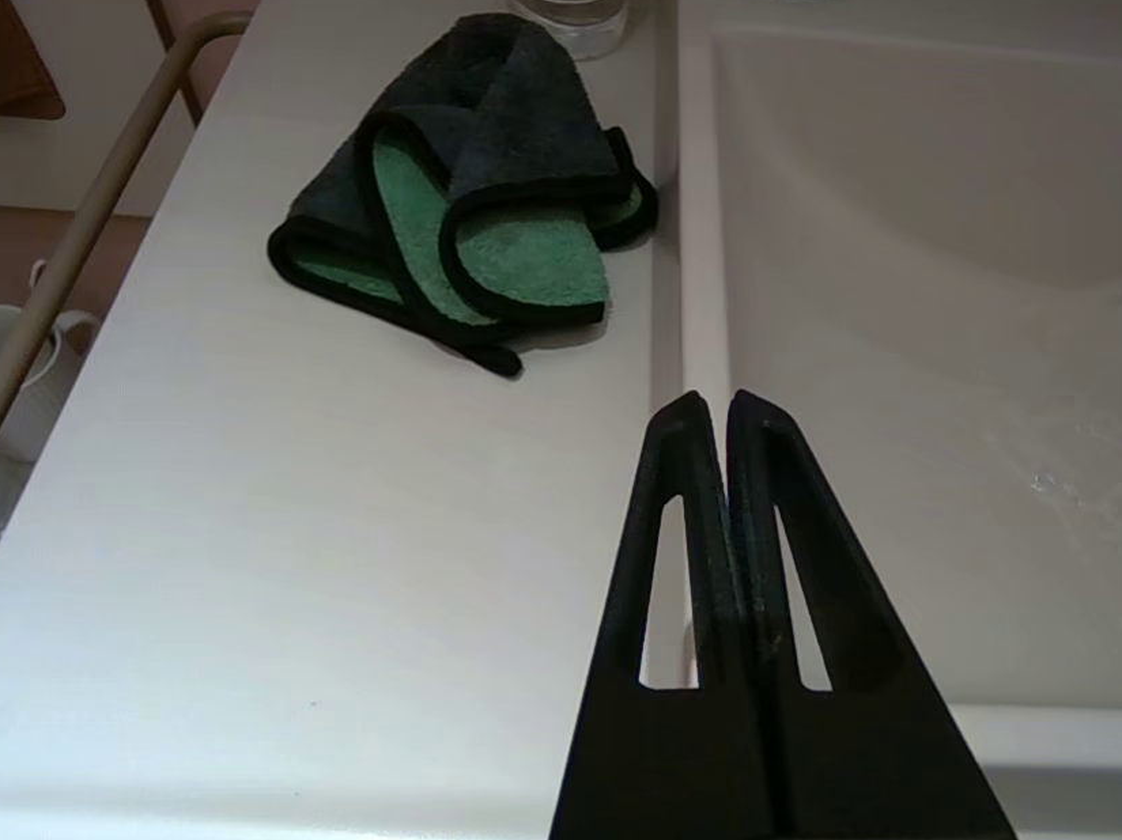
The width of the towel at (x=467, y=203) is 12.8 centimetres.
